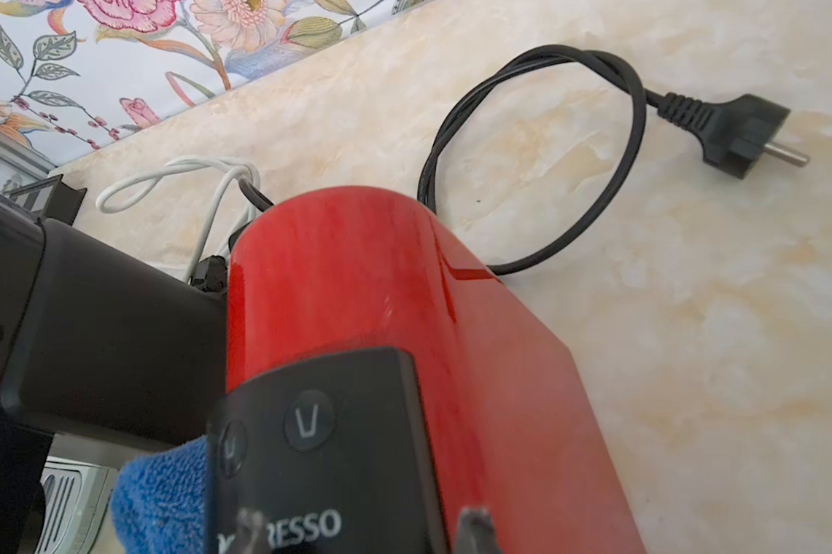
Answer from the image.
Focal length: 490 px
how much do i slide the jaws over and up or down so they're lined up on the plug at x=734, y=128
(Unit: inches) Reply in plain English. For the TCP to aim directly at the plug at x=734, y=128, the required in-plane correction is 7.4 inches right and 1.5 inches up.
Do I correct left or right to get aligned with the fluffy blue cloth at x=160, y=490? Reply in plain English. In this image, the fluffy blue cloth at x=160, y=490 sits on the gripper's left.
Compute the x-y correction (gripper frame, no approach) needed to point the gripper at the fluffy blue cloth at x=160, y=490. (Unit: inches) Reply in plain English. In the gripper's own frame, pointing the fingers straight at the fluffy blue cloth at x=160, y=490 calls for a shift of 2.4 inches left and 1.3 inches down.
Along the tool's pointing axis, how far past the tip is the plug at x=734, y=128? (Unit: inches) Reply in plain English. Moving straight along its axis, the tool tip reaches the level of the plug at x=734, y=128 after 7.5 inches.
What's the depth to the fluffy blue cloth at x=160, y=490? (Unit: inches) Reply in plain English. Seen from the camera, the fluffy blue cloth at x=160, y=490 lies at a depth of 5.8 inches.
